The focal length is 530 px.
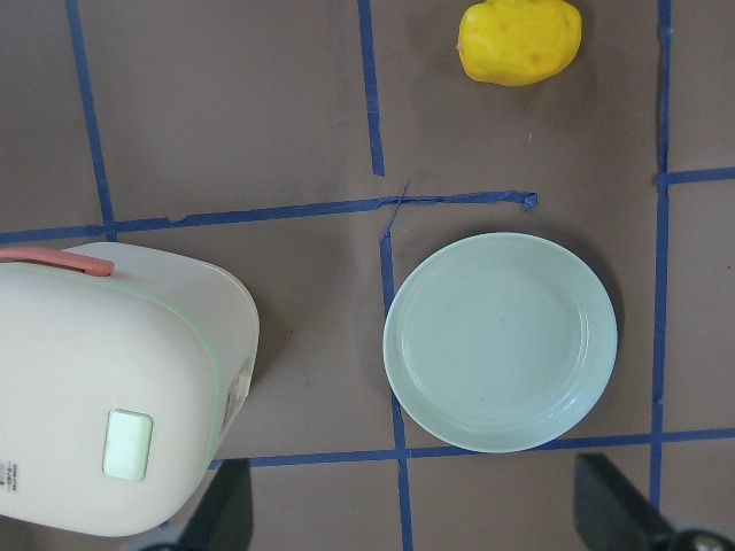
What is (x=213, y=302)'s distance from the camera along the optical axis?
1.252ft

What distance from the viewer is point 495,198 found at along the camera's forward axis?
0.457 meters

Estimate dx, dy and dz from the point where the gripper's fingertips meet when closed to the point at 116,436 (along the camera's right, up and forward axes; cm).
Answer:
(-16.3, -3.7, 15.2)

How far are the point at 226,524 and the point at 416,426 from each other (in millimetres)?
400

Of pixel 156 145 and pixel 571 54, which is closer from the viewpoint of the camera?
pixel 571 54

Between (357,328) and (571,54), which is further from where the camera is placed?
(357,328)

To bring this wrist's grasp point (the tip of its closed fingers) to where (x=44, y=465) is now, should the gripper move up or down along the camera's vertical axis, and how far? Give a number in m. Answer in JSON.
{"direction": "down", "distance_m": 0.057}

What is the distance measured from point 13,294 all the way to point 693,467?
57.4cm

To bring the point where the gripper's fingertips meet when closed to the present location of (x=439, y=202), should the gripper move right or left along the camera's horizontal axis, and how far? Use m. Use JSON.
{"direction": "right", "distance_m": 0.045}

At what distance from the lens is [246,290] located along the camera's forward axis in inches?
18.10

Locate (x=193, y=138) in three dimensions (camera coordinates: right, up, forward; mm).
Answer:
(-156, 115, 457)

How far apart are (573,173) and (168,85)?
0.351 metres

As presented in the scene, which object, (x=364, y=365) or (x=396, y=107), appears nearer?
(x=396, y=107)

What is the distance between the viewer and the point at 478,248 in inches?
17.75

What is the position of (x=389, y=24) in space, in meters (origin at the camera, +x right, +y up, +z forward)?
(0.013, 0.202, 0.432)

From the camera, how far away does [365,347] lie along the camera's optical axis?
0.491 meters

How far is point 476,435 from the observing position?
0.486m

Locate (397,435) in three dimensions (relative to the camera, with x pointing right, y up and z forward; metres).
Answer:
(0.022, -0.156, 0.507)

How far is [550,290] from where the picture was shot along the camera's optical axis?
1.521ft

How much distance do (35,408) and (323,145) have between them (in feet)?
0.931

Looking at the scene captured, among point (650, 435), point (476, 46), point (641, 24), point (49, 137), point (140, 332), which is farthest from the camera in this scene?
point (650, 435)

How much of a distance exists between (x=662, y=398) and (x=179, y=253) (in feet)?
1.512

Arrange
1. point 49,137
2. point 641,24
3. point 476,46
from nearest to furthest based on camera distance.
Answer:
point 476,46 → point 641,24 → point 49,137

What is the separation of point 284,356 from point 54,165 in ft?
0.866

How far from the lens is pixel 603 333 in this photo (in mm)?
460

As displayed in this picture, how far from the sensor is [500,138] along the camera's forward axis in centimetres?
44.7

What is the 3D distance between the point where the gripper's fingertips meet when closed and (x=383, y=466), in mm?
376
